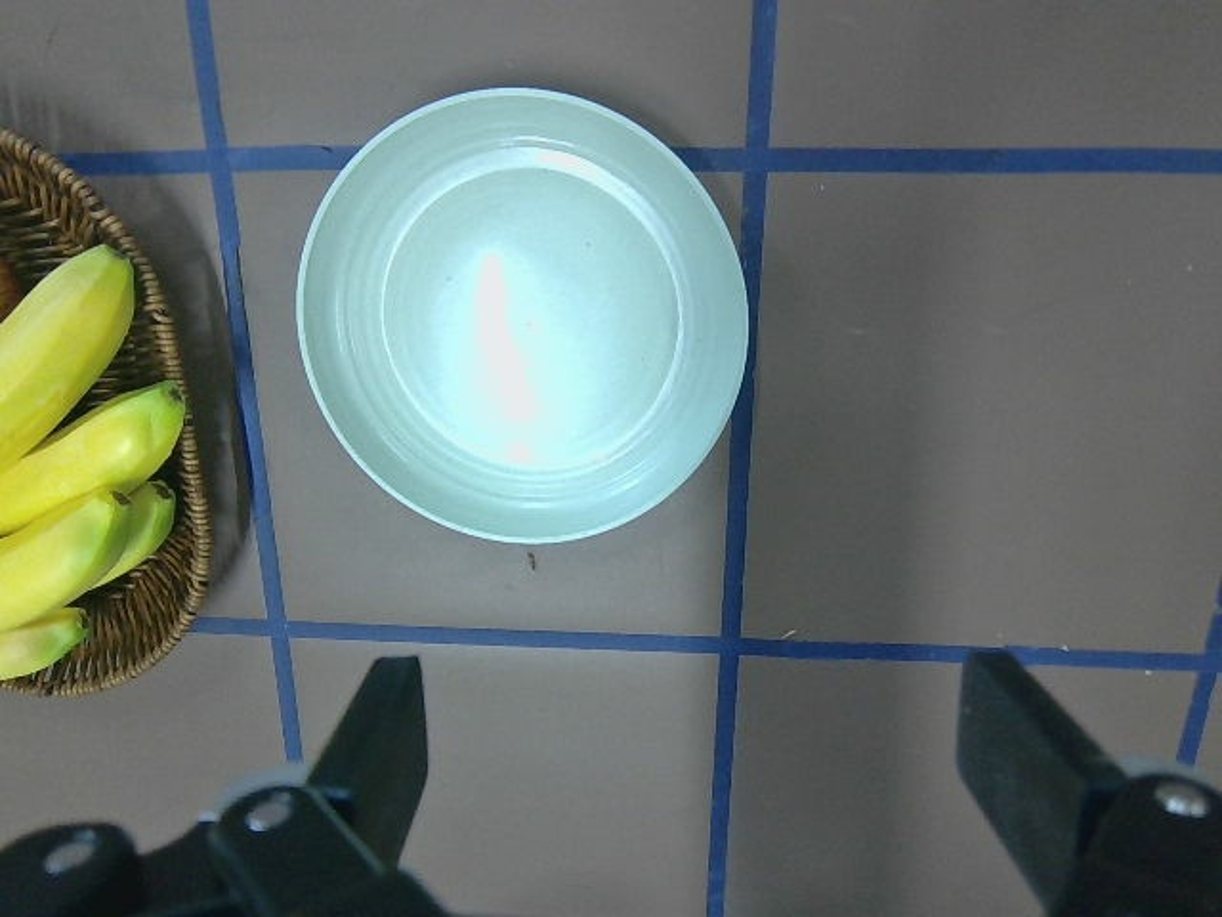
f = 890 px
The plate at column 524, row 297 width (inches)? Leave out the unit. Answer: 7.7
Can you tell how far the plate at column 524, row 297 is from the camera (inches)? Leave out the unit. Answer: 15.8
